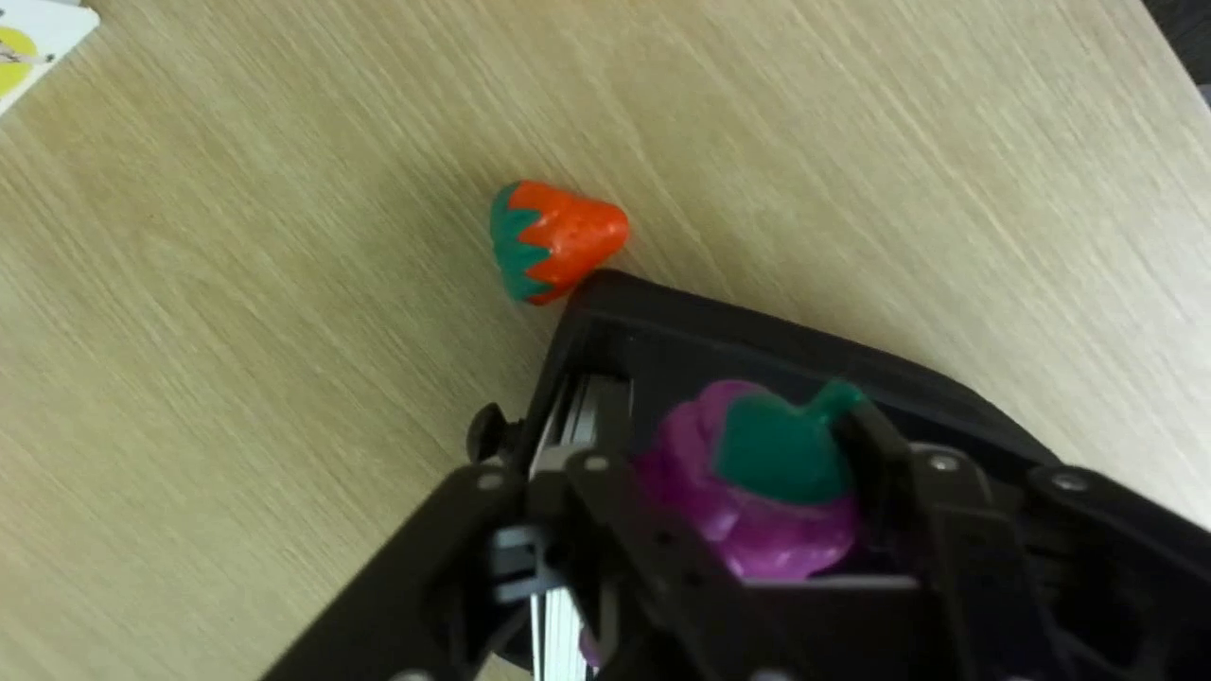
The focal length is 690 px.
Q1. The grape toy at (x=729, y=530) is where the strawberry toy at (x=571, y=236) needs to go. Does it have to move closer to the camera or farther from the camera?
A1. closer

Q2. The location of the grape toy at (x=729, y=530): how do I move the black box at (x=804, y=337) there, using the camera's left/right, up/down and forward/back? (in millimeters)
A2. left 51 millimeters / down 38 millimeters / back 128 millimeters

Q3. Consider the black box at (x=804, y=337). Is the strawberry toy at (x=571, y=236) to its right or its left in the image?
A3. left

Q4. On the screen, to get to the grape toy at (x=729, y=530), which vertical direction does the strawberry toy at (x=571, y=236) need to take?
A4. down

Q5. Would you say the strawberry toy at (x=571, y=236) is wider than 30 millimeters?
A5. yes

